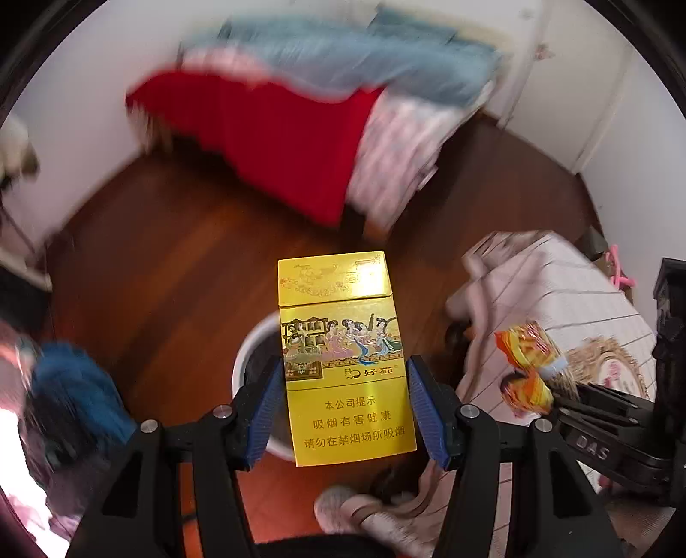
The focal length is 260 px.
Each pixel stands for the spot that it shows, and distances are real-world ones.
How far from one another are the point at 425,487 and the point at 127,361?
0.86m

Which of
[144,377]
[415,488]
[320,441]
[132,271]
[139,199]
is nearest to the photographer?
[320,441]

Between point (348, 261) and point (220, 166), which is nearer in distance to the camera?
point (348, 261)

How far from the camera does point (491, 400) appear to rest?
300mm

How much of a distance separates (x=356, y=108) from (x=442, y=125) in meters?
0.20

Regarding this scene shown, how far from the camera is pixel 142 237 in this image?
2.717 ft

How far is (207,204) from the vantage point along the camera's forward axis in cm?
93.1

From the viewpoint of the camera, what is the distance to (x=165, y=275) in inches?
29.86

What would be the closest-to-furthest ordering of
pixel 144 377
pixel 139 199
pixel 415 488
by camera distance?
pixel 415 488 → pixel 144 377 → pixel 139 199

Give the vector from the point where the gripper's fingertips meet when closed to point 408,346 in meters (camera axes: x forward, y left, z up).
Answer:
(0.590, -0.181, -0.120)

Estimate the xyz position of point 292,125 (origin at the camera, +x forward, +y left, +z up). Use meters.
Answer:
(0.608, 0.145, 0.455)

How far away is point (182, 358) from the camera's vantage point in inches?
25.02

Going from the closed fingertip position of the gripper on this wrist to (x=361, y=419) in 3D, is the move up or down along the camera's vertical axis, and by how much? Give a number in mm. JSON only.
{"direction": "down", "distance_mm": 20}

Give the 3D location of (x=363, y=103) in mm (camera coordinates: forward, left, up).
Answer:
(497, -43, 436)

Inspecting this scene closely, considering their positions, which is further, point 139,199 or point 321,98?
point 139,199

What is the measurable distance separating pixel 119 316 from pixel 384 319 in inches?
38.29

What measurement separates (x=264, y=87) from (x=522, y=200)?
139.6 cm

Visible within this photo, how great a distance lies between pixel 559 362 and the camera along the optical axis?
0.13 meters

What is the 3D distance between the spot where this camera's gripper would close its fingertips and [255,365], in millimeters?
348

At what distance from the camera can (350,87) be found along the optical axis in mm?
473

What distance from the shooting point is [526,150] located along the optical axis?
162.8 centimetres

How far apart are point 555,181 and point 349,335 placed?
2.32 meters

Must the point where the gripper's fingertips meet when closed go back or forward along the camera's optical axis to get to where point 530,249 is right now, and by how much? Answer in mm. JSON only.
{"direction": "forward", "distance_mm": 266}

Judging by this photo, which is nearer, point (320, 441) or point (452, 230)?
point (320, 441)

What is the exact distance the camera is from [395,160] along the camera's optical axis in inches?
21.40

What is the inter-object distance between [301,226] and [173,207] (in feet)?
1.97

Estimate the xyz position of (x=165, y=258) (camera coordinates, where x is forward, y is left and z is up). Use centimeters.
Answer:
(79.0, 65.4, 12.0)
